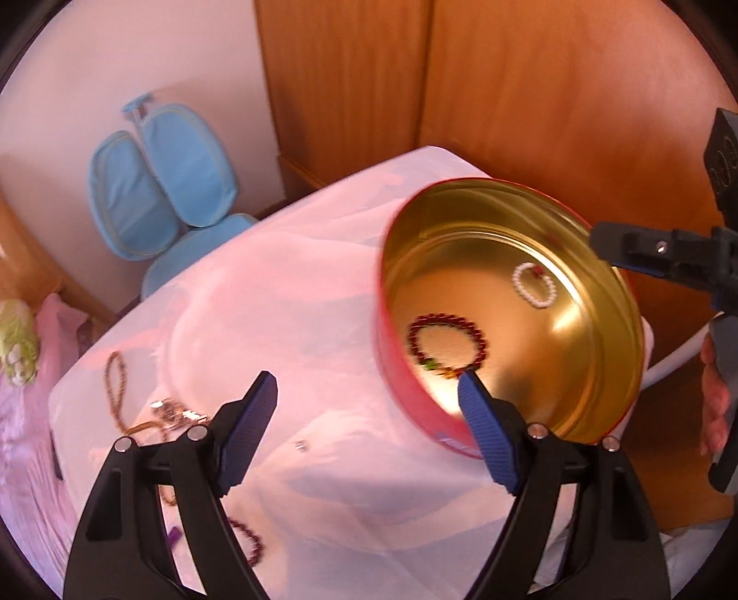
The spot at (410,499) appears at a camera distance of 18.7cm.
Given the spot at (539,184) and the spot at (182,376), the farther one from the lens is the spot at (539,184).
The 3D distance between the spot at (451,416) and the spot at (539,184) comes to 43.0cm.
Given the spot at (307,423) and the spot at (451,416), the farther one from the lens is the spot at (307,423).
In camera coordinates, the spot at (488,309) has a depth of 27.0cm.
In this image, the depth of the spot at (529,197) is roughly 26.2cm.
